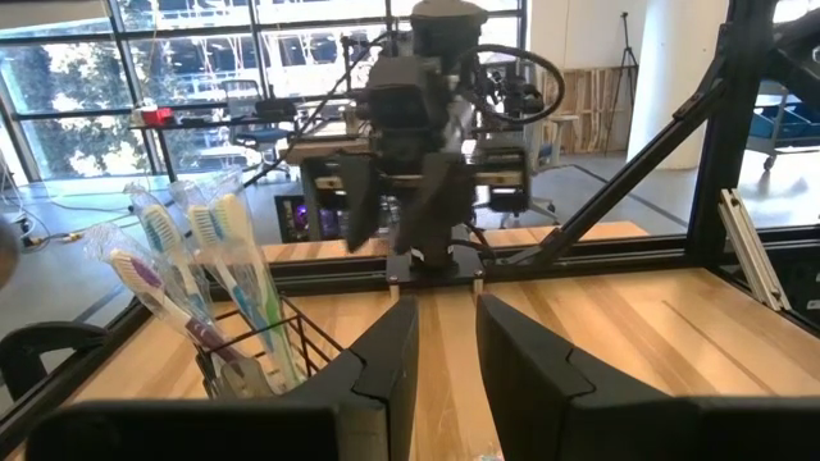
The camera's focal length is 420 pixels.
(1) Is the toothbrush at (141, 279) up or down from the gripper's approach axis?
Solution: down
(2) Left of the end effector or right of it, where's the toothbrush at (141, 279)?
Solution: left
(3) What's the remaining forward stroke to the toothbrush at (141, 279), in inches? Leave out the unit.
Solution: 4
